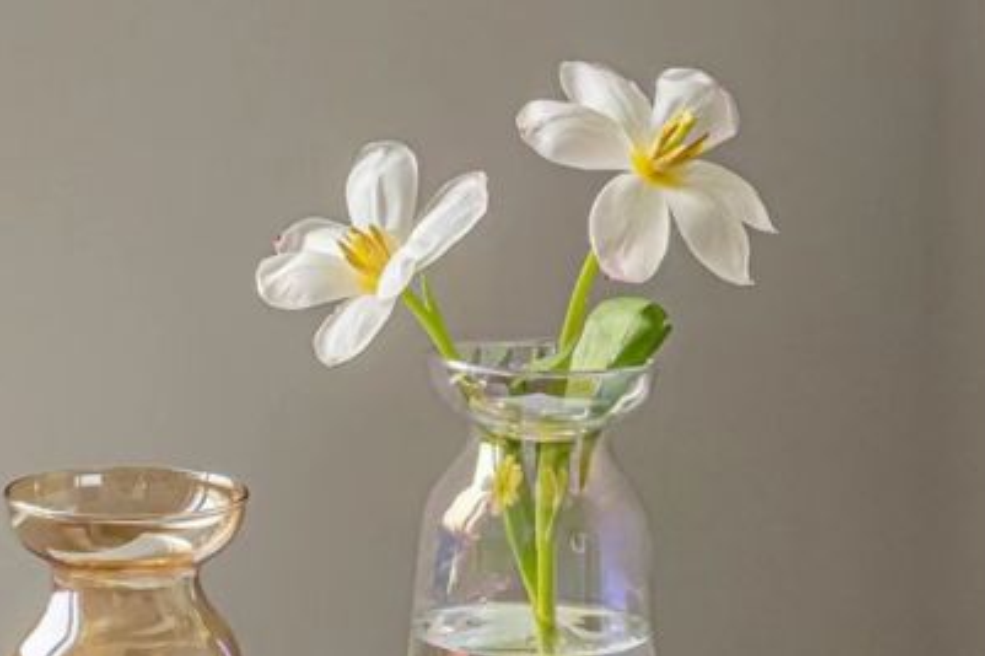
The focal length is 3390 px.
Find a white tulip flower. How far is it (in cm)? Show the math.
Location: (652, 168)
Endpoints: (561, 67), (750, 281)
Apparent size = sqrt((750 - 561)**2 + (281 - 67)**2) = 286 px
Real size ~ 10.4 cm
Distance from the camera = focal length * real size / apparent size = 3390 * 10.4 / 286 = 123.3 cm
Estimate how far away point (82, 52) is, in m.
1.661
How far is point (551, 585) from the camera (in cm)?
127.9
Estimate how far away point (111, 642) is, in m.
1.238
